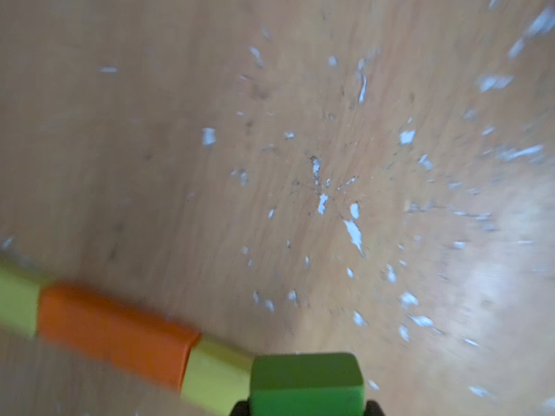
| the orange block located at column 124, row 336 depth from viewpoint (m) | 0.16 |
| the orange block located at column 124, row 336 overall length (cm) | 8 |
